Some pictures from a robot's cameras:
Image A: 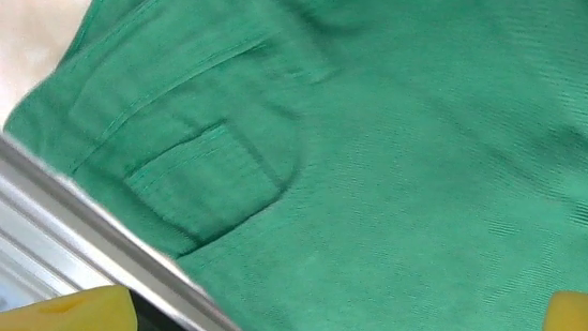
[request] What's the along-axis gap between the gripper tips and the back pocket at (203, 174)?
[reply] 9.6 centimeters.
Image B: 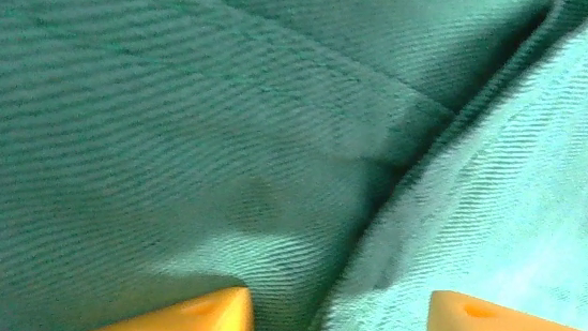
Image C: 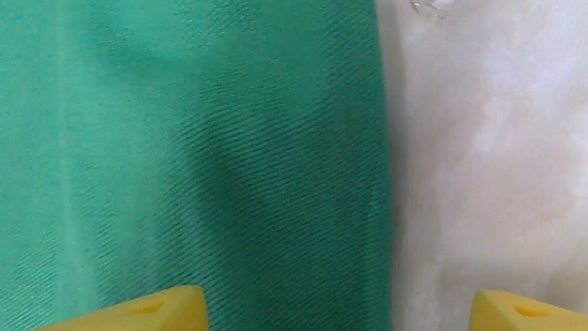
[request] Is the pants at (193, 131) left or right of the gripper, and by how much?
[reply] Left 3.9 centimeters.
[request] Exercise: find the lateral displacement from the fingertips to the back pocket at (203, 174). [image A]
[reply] Left 6.0 centimeters.
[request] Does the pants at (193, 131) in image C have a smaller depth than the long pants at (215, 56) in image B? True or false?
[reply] False.
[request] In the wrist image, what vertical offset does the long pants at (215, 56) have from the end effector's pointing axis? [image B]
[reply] Up 5.8 centimeters.
